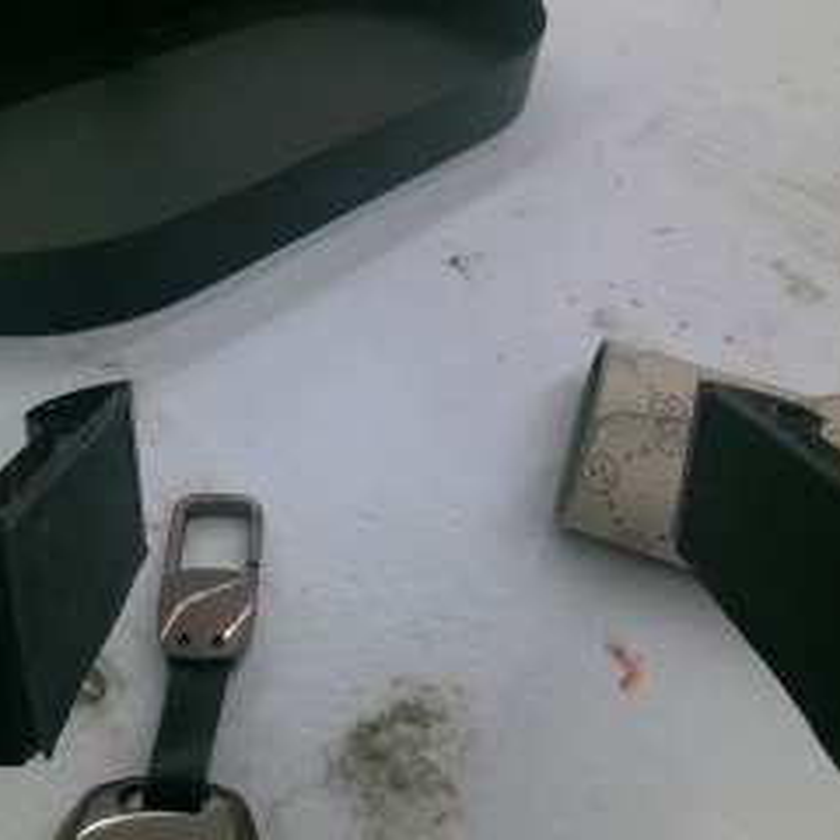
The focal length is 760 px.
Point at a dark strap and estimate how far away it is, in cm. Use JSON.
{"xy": [176, 792], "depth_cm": 13.5}
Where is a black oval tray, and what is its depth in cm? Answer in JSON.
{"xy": [57, 155], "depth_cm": 27.7}
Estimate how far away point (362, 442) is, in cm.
20.4
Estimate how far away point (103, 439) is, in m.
0.091
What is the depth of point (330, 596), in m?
0.174
